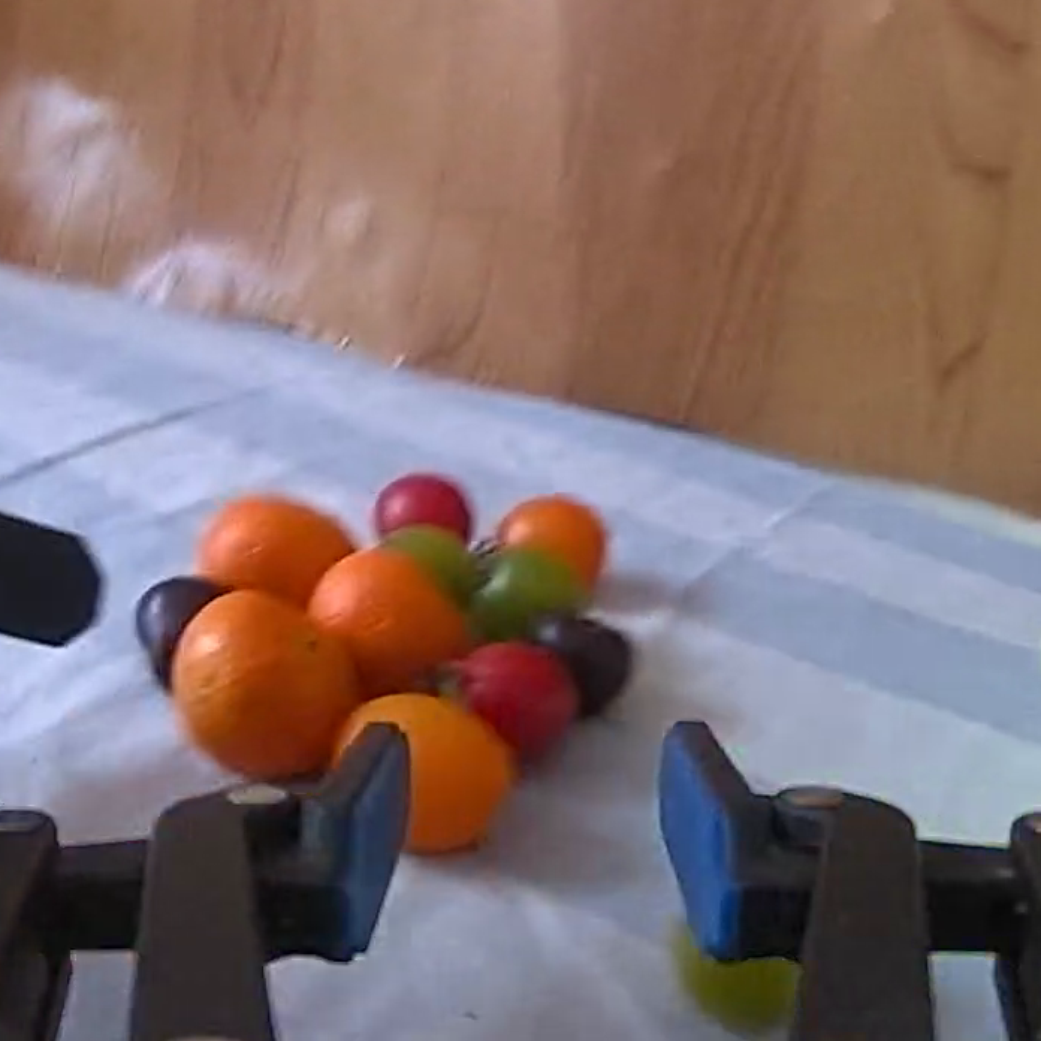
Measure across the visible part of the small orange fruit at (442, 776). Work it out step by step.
True size ≈ 3.3 cm
Edge pixels: (386, 697), (485, 836)
Size in the image = √((485 − 386)² + (836 − 697)²) = 171 px
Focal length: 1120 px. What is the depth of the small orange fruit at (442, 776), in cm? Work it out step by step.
Depth = focal length × true size / size in the image = 1120 × 3.3 / 171 = 21.6 cm
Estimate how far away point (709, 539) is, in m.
0.375
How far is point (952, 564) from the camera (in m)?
0.386
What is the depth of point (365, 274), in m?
0.558
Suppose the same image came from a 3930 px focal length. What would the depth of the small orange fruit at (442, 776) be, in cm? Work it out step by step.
Depth = focal length × true size / size in the image = 3930 × 3.3 / 171 = 75.8 cm
